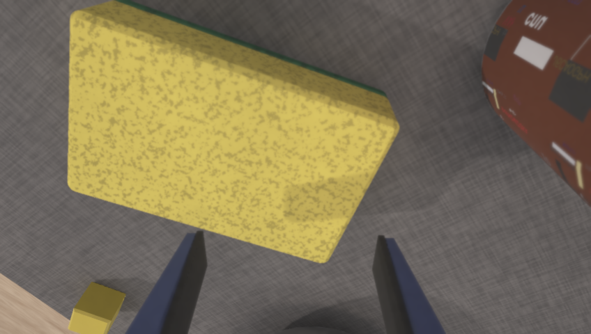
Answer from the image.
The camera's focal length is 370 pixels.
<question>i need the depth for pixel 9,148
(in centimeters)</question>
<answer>About 18.0 cm</answer>
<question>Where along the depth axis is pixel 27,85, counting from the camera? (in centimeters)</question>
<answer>About 16.3 cm</answer>
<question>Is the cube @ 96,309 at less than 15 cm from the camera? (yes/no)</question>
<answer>No</answer>
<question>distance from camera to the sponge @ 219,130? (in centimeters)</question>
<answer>About 13.2 cm</answer>
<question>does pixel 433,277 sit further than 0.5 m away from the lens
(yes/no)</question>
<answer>No</answer>
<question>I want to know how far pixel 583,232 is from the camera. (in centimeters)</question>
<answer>About 18.5 cm</answer>
